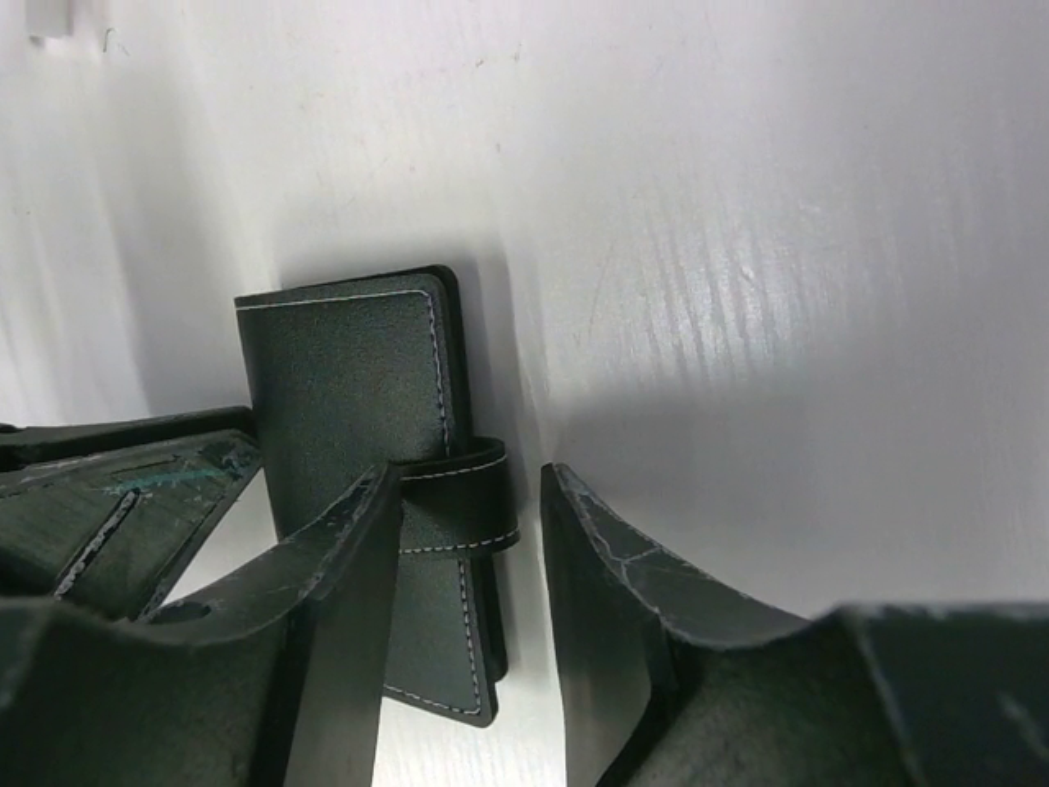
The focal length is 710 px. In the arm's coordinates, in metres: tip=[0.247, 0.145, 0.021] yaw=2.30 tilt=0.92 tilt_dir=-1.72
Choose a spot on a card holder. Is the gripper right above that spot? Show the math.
Card holder: pixel (349, 343)
Going straight down, the gripper lands at: (473, 473)
Gap right in the image ≈ -0.035 m
Gap up in the image ≈ 0.025 m
Image right, in the arm's axes = (cos(yaw), sin(yaw)) = (cos(2.30), sin(2.30)) = (-0.666, 0.746)
Image up, in the arm's axes = (-sin(yaw), cos(yaw)) = (-0.746, -0.666)
Move = gap right · image right + gap up · image up = -0.035 · (-0.666, 0.746) + 0.025 · (-0.746, -0.666) = (0.005, -0.043) m
New position = tip + move = (0.247, 0.145) + (0.005, -0.043) = (0.252, 0.102) m
Distance to move = √(0.005² + (-0.043)²) = 0.043 m
Lined up (within 0.02 m)? 0.043 ≥ 0.02, so no
